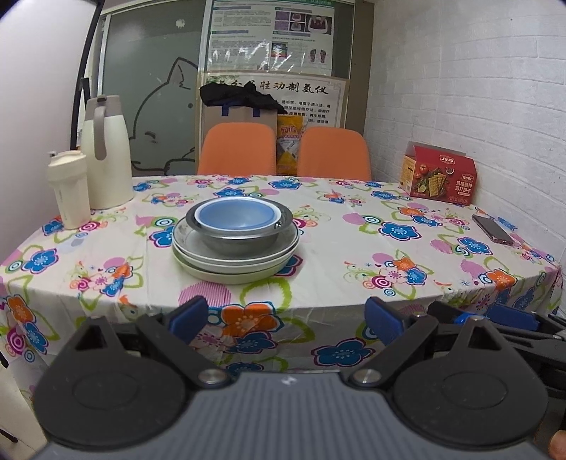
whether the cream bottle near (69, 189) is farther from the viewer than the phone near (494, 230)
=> no
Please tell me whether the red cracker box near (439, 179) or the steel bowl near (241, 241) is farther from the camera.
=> the red cracker box
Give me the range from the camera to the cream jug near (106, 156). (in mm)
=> approx. 437 mm
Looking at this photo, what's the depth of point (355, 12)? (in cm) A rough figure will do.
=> approx. 122 cm
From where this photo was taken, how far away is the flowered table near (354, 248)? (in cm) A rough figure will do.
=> approx. 41 cm
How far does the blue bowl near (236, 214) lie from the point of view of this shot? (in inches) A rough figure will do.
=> approx. 15 in
